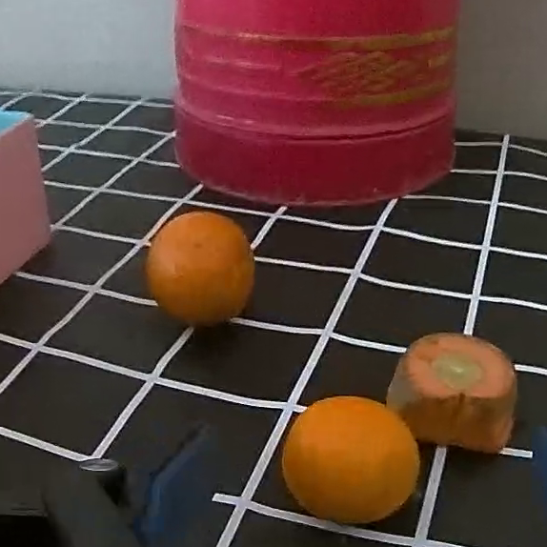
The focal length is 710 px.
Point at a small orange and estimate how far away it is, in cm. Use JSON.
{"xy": [199, 266], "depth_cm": 22.1}
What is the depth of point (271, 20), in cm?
28.8
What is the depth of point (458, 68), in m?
0.42
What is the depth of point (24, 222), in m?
0.26
